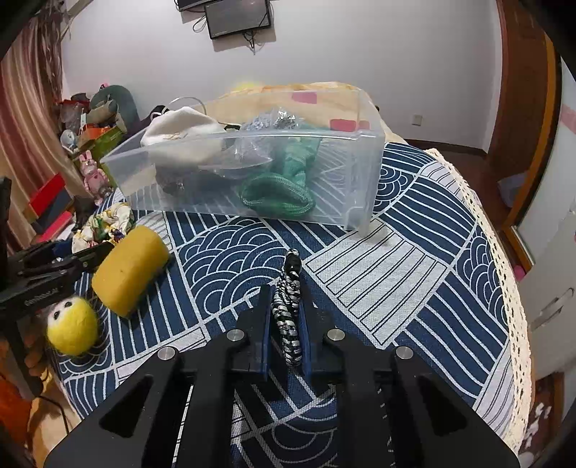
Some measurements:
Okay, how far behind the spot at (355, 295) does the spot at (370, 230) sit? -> 3.3 cm.
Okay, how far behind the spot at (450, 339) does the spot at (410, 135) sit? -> 132.2 cm.
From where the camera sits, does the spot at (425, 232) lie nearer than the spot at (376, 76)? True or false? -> True.
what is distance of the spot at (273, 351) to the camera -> 10.3 cm.
